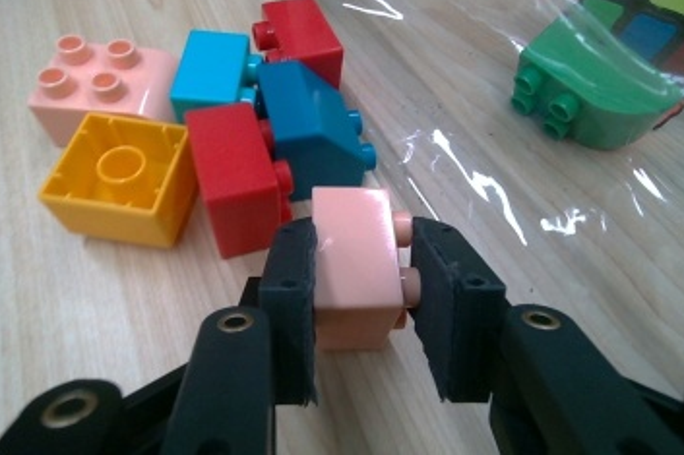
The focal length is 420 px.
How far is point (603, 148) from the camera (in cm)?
16.0
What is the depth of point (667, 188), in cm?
15.6
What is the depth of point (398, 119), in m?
0.164
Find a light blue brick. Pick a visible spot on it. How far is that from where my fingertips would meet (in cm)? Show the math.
Where the fingertips would meet: pixel (362, 247), depth ≈ 11.2 cm
Light blue brick: pixel (212, 72), depth ≈ 12.5 cm
Forward = object depth - fingertip depth = 12.5 - 11.2 = 1.3 cm
Right of the fingertips ≈ -4.3 cm
Down from the fingertips ≈ -5.1 cm
Straight-line distance = √(forward² + right² + down²) = √(1.3² + (-4.3)² + (-5.1)²) = 6.8 cm
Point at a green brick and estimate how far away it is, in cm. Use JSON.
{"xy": [599, 90], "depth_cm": 13.8}
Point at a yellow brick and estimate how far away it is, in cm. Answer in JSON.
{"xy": [121, 179], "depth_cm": 12.3}
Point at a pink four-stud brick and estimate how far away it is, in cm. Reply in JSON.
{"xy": [99, 82], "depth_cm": 13.4}
